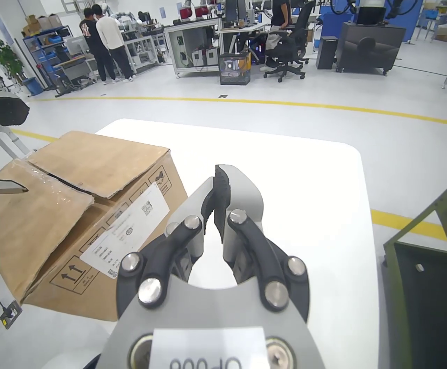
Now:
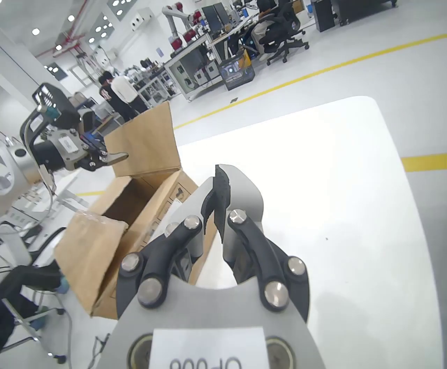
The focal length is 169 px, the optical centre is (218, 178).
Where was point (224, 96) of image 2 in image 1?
[215, 88]
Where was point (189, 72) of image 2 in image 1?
[188, 48]
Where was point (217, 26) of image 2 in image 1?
[232, 16]
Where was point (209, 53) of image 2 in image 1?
[213, 39]
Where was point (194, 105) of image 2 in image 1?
[181, 83]
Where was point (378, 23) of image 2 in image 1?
[366, 83]
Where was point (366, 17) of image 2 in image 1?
[359, 74]
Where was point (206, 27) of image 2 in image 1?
[220, 12]
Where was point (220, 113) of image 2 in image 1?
[205, 102]
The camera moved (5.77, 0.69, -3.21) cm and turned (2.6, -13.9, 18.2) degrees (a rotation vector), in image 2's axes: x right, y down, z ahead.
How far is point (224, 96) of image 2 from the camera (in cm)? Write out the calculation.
Same point in image 1: (215, 88)
Lens distortion: small
With the camera's turn undone = (215, 88) rotated by (-2.6, 13.9, -18.2) degrees = (229, 96)
Shift in x = 229 - 224 = 5 px, too small to triangulate
Depth by eye: about 280.5 cm
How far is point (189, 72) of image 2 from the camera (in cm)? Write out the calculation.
Same point in image 1: (188, 48)
Lens distortion: too large to triangulate
Depth by eye: about 339.2 cm
